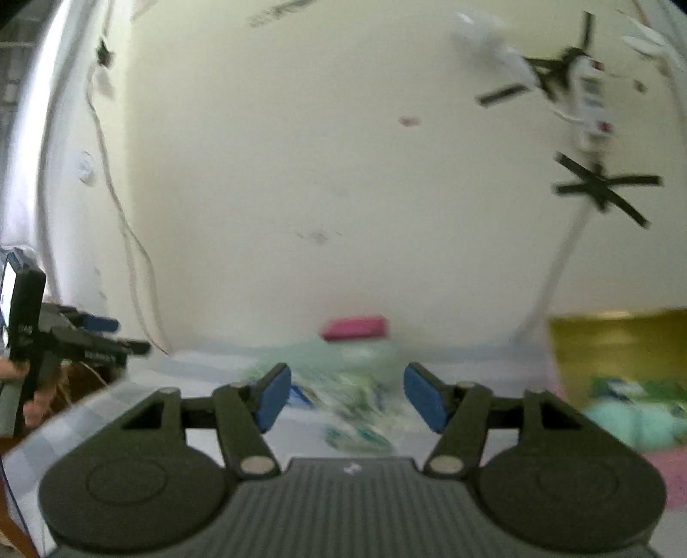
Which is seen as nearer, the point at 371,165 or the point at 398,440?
the point at 398,440

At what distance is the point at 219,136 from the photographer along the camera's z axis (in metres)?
0.58

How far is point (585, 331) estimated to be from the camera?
1.152ft

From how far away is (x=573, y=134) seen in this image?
1.189ft

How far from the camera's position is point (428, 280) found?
50.7 cm

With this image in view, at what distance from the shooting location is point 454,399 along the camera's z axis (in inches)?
3.59

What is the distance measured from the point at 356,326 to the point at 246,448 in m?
0.45

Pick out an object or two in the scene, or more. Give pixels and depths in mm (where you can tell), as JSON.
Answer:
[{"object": "wall", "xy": [301, 172], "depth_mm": 535}, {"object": "green box", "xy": [631, 389]}, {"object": "packets", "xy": [357, 386], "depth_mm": 380}, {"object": "tablecloth", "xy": [193, 369], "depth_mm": 577}]

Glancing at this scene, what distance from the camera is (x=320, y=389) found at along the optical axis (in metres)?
0.41

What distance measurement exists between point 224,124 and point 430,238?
1.579 feet

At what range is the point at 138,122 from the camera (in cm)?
65.7

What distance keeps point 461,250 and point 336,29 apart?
1.554 feet

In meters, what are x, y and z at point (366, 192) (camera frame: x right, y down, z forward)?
(0.028, -0.172, 0.504)

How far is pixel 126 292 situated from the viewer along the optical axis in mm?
777

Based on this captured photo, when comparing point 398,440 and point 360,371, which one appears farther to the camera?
point 360,371

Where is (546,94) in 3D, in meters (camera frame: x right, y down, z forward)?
(0.316, -0.325, 0.360)

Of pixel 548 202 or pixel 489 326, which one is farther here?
pixel 489 326

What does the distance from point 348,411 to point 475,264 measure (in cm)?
29.4
